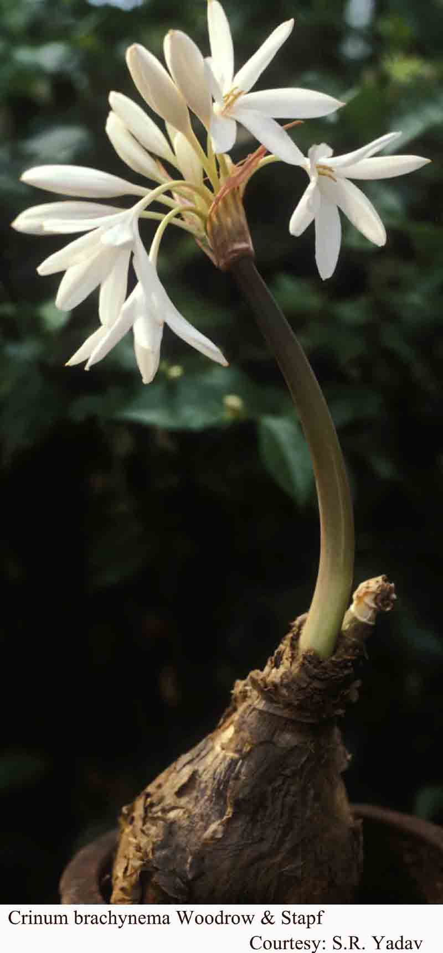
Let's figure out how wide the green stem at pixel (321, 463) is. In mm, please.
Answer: 12 mm.
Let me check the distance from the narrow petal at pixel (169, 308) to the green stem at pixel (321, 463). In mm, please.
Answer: 96 mm.
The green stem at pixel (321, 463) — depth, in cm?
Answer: 62.6 cm.
